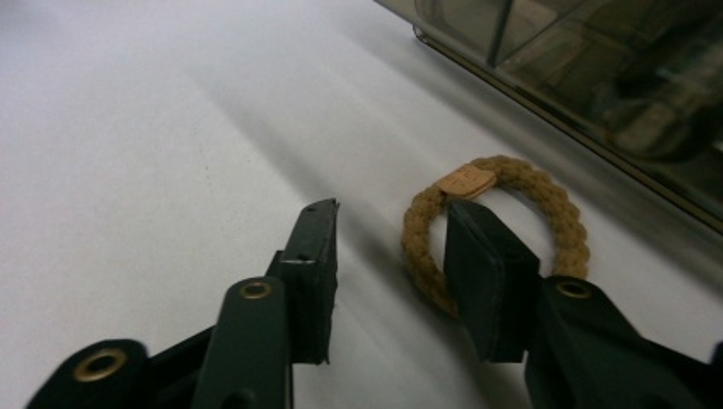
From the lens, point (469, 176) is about 10.7 cm away.
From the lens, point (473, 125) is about 14.3 cm away.
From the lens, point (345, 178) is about 13.3 cm away.
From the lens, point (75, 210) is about 13.0 cm away.
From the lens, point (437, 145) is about 13.9 cm away.
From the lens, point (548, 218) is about 10.8 cm away.
